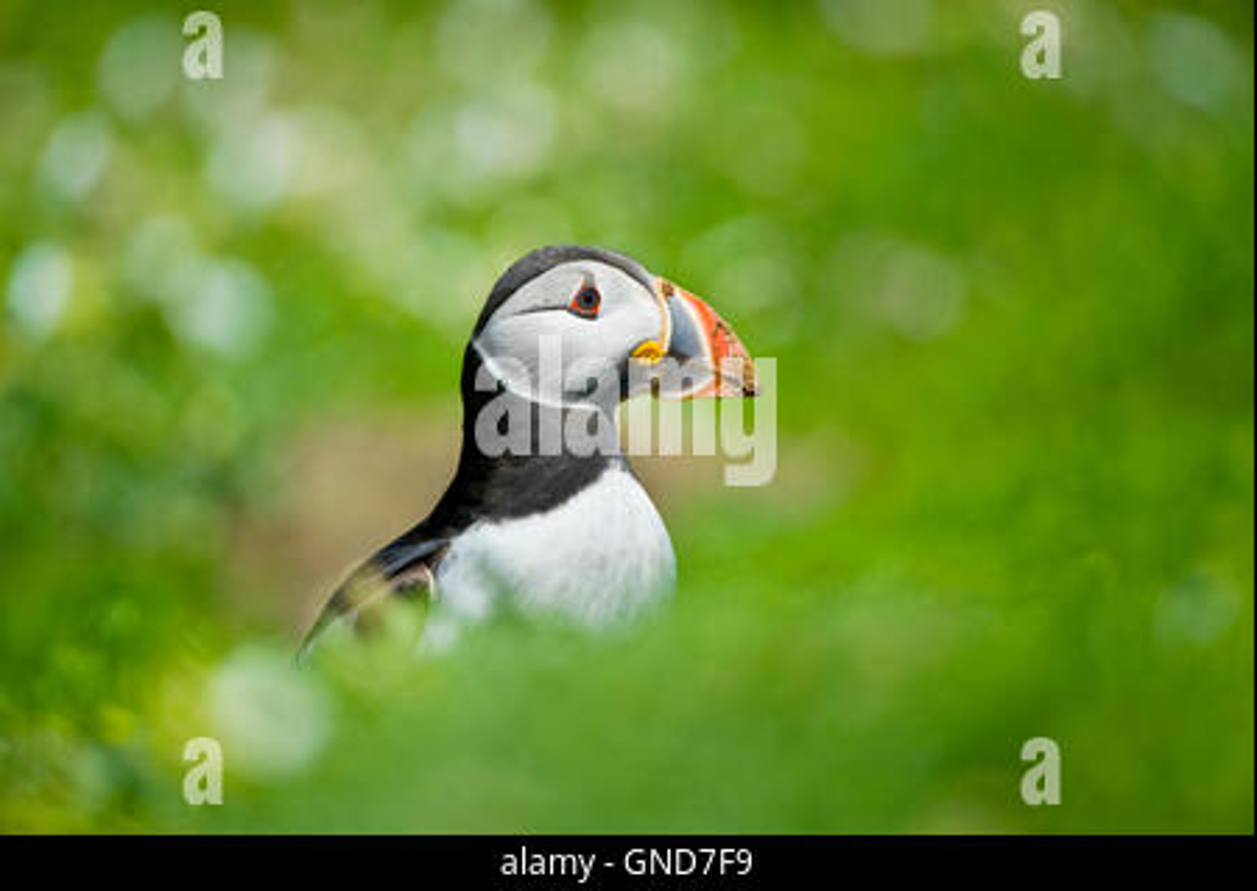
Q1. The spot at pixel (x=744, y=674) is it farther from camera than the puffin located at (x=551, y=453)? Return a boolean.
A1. false

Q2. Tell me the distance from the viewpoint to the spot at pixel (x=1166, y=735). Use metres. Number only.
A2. 0.713

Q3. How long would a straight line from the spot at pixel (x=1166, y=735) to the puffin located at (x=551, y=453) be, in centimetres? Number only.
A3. 25.2

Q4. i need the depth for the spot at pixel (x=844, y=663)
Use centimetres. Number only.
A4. 65.7

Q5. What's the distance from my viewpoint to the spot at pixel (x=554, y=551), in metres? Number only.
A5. 0.844

